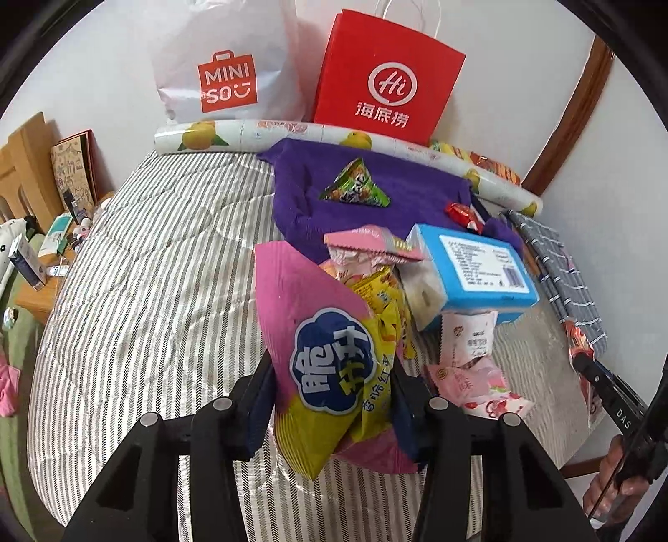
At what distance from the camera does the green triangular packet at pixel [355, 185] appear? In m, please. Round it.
0.29 meters
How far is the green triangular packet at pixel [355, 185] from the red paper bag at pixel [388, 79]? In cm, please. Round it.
23 centimeters
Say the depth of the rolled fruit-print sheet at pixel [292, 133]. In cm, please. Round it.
33 centimeters
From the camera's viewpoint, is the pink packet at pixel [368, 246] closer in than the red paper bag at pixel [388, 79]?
yes
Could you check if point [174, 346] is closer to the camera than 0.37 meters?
yes
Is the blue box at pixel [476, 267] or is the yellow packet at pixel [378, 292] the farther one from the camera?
the blue box
